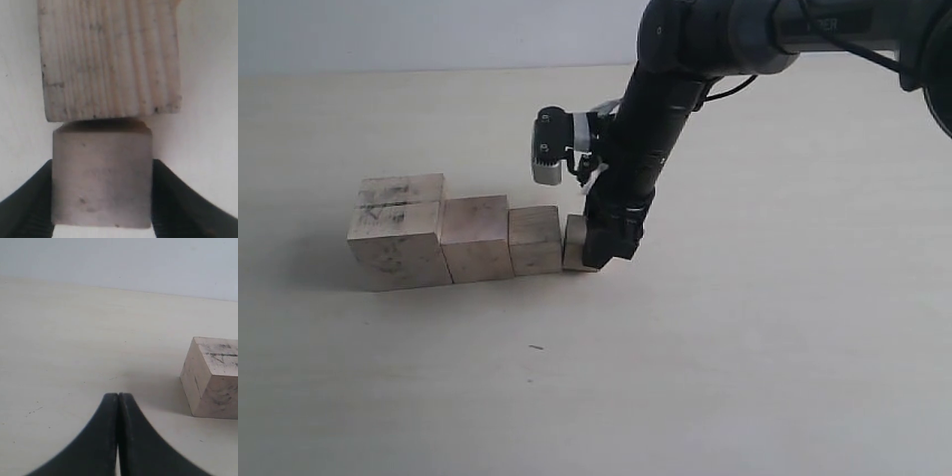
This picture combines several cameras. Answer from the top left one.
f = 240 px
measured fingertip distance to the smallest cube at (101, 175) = 0.030 m
